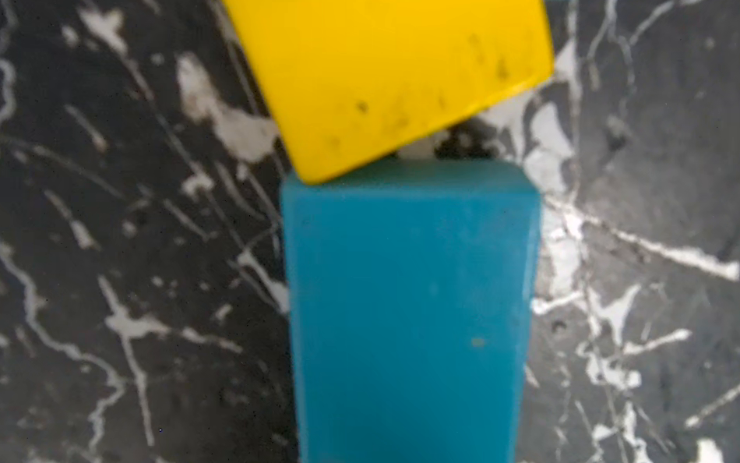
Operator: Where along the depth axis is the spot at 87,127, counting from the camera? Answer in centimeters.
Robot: About 6.7 centimeters.
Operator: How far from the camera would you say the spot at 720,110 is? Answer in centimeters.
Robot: About 7.0 centimeters.
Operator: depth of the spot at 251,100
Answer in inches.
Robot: About 2.6 inches.
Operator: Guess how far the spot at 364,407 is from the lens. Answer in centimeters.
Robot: About 6.6 centimeters.
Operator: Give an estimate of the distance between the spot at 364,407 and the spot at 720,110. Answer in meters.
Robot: About 0.062 meters.
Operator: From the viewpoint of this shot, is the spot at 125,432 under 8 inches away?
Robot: Yes.
